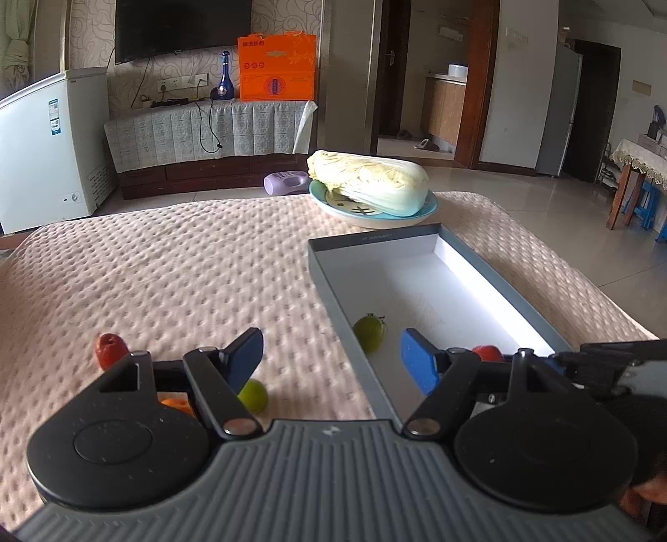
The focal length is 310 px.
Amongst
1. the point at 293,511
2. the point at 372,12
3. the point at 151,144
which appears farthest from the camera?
the point at 372,12

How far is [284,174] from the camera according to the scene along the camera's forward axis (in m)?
1.662

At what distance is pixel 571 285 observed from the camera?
0.346 meters

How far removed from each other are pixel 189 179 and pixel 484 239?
1637mm

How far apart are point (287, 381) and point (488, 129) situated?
2750mm

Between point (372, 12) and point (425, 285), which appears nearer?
point (425, 285)

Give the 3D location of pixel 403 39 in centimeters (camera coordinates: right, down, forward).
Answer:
(78.0, -242.4, 270.9)

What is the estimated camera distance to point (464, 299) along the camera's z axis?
12.53 inches

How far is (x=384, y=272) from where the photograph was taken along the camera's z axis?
35.0 centimetres

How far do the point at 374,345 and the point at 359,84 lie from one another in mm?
2065

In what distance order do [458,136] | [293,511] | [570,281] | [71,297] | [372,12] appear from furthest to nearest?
1. [458,136]
2. [372,12]
3. [570,281]
4. [71,297]
5. [293,511]

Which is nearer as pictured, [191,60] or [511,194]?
[191,60]

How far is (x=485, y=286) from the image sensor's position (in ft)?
1.024

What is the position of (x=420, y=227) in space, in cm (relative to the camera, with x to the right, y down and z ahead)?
(10.8, -4.2, 37.0)

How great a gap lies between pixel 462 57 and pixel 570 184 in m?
1.950

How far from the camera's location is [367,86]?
6.190ft

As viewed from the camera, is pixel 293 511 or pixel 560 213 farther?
pixel 560 213

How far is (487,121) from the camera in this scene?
2217 millimetres

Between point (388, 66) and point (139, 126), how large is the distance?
2658 mm

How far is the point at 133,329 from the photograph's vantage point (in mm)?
255

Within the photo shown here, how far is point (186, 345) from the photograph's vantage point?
251 millimetres

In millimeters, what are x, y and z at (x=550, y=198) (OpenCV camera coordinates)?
(1933, -560, 2224)

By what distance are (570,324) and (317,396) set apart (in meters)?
0.302
